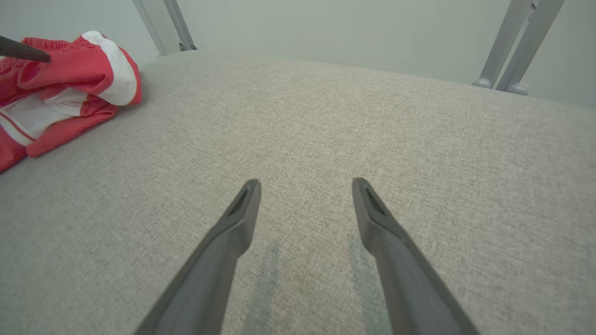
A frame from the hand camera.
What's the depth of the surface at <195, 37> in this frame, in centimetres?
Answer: Looks like 89 cm.
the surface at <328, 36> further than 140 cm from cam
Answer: No.
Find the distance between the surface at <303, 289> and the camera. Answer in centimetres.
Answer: Around 12 cm.
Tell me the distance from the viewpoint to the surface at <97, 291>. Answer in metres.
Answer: 0.14 m, roughly.
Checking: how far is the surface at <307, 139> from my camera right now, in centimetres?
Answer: 20 cm, roughly.
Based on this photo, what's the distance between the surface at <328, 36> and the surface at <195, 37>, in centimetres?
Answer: 58 cm or so.
